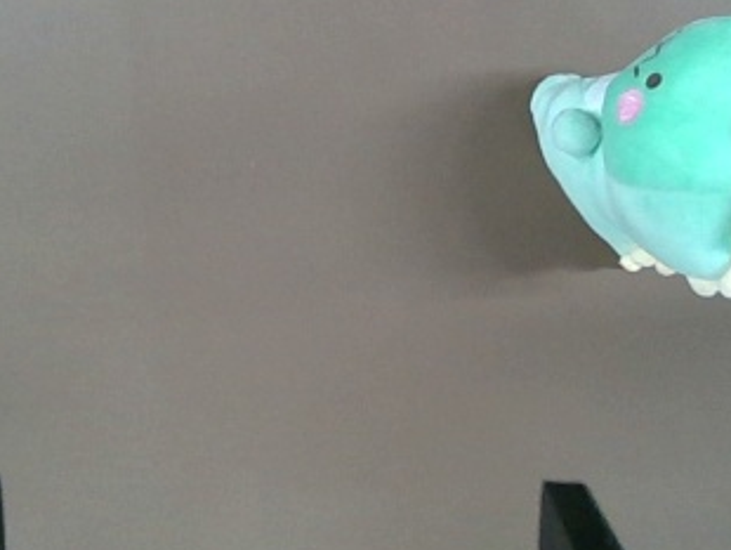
(1) What's the as-the-crow-flies distance from the surface at (189, 322) to the surface at (635, 511), in centimetres? Answer in a sentence.
Solution: My estimate is 33.5 centimetres.
(2) What's the distance to the surface at (45, 86) from the camera position, in centimetres? Tell me briefly.
Solution: 55.9 centimetres, roughly.
(3) How far does the surface at (444, 485) lie from the point of view of this shot, in centimetres? Answer in a sentence.
Solution: I'd say 64.9 centimetres.
(4) From the surface at (444, 485), how far is the surface at (703, 381), in centimetres? Answer in a sentence.
Solution: It comes to 19.0 centimetres.
(5) If I'm looking through this camera, how far away is the surface at (635, 511), in centimetres? Tell me briefly.
Solution: 66.0 centimetres, roughly.
(6) Camera-to-surface at (444, 423) range, in centimetres? Tell me briefly.
Solution: Maybe 63.6 centimetres.
(7) Length of the straight line joining the surface at (444, 423) and the surface at (45, 86), in centimetres? Tell me briefly.
Solution: Estimated: 34.3 centimetres.
(8) camera to the surface at (189, 322) distance pls
In centimetres, please. Answer in a sentence.
Solution: It's about 60.8 centimetres away.
